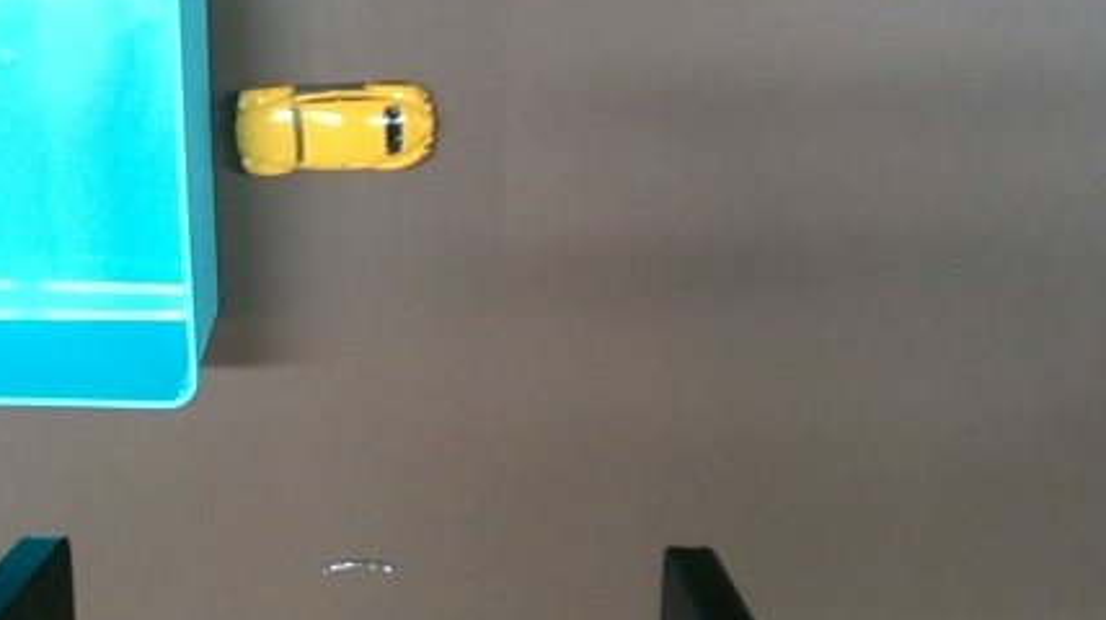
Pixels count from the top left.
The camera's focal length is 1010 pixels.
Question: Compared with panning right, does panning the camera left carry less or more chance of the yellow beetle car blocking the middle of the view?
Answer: more

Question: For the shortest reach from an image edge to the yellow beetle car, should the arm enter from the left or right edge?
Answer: left

